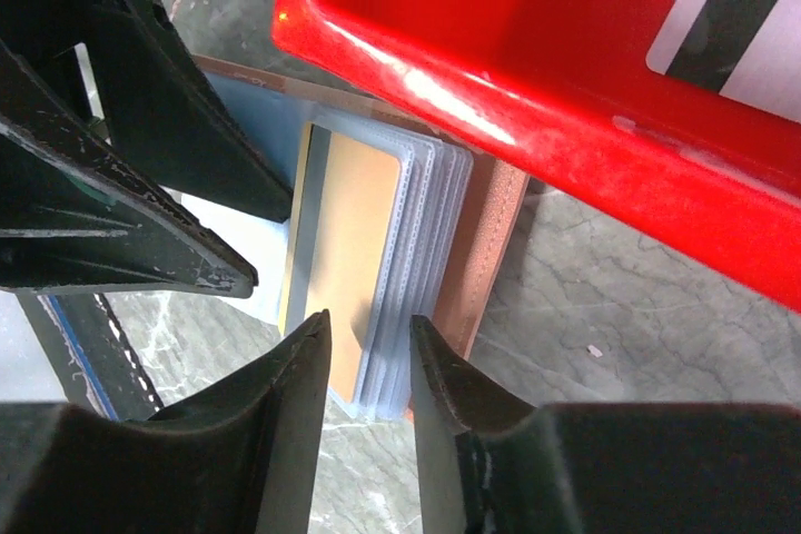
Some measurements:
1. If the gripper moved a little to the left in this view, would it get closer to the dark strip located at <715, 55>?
No.
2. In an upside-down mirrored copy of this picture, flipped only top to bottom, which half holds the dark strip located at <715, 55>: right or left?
Right.
